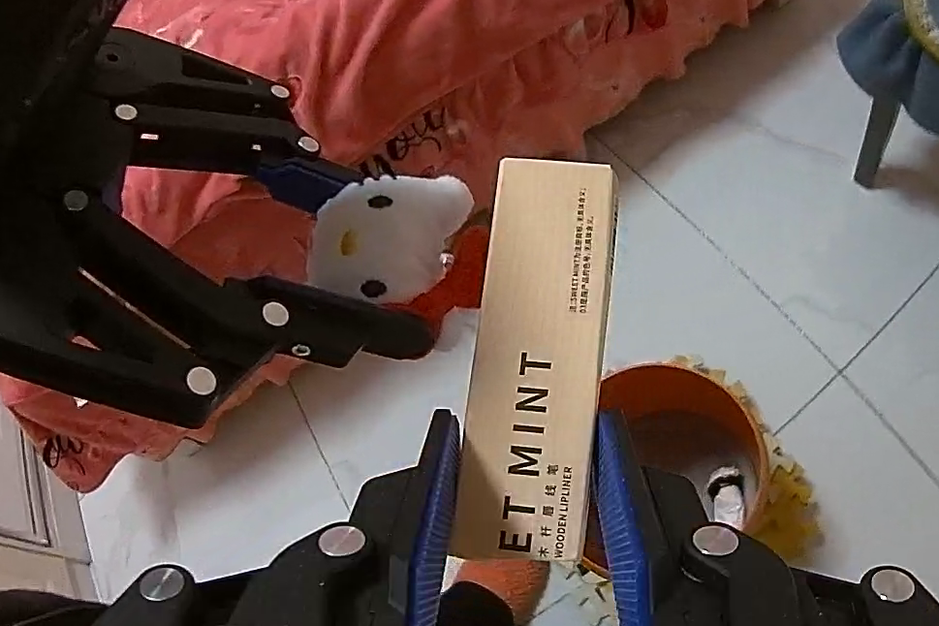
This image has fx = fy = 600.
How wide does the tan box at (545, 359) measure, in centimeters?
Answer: 2.5
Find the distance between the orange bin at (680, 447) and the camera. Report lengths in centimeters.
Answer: 74.4
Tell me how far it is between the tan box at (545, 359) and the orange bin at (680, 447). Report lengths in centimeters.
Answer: 69.3
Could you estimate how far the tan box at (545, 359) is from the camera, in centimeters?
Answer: 11.5
